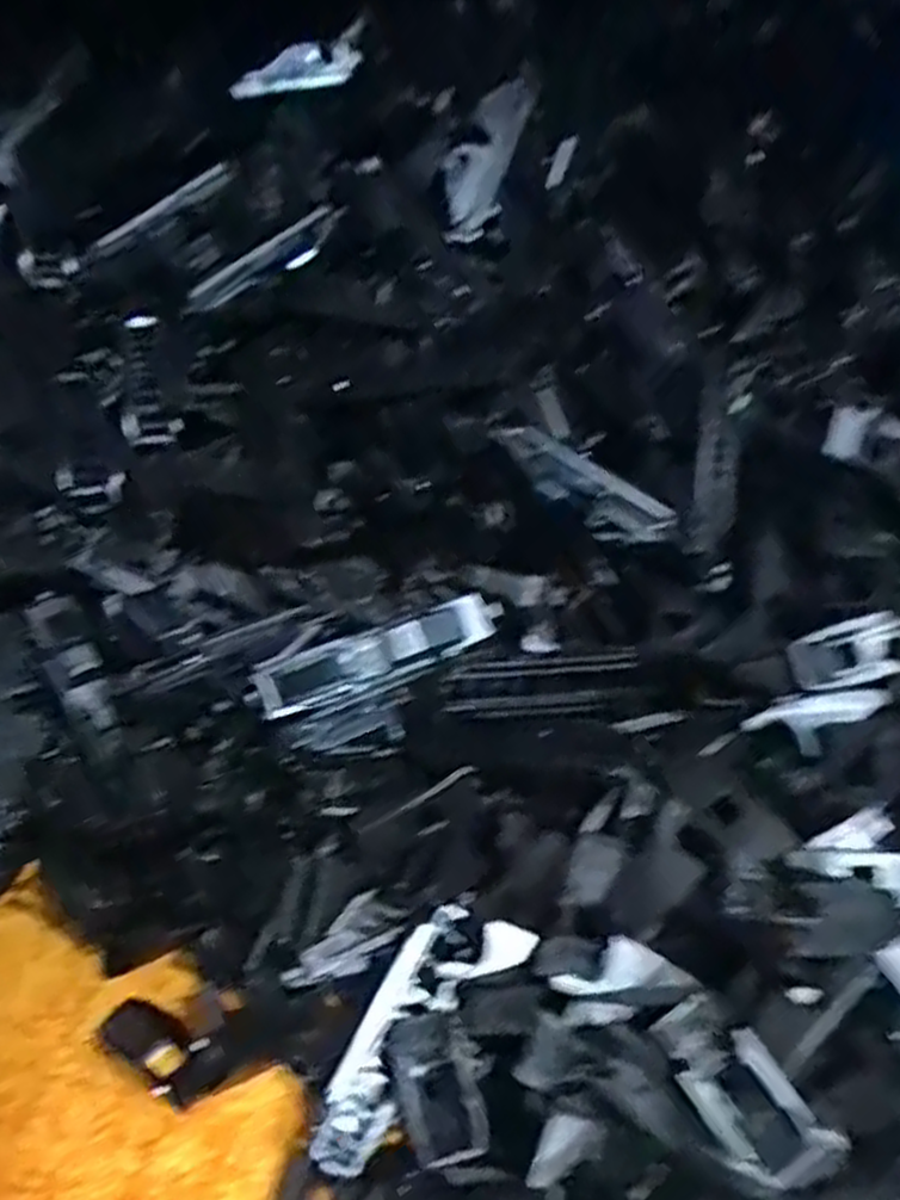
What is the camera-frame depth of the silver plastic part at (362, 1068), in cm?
26.2
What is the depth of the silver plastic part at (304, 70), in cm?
42.9
